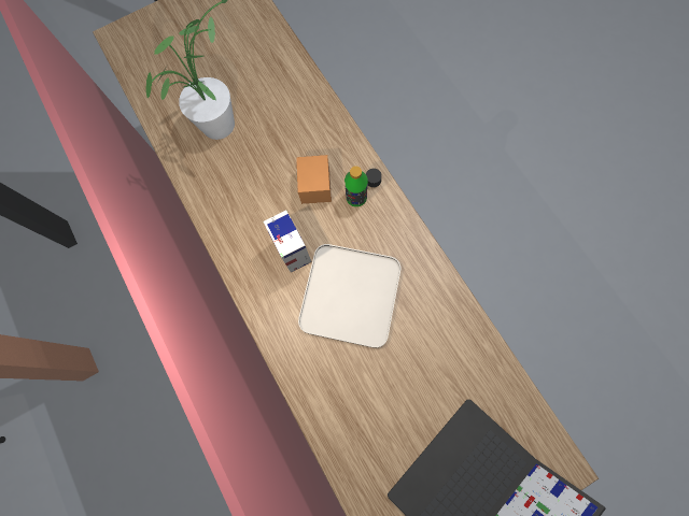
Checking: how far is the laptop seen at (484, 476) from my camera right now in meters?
Depth: 1.11m.
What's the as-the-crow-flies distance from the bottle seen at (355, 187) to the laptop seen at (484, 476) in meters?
approx 0.78m
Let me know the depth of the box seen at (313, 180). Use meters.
Estimated at 1.26m.
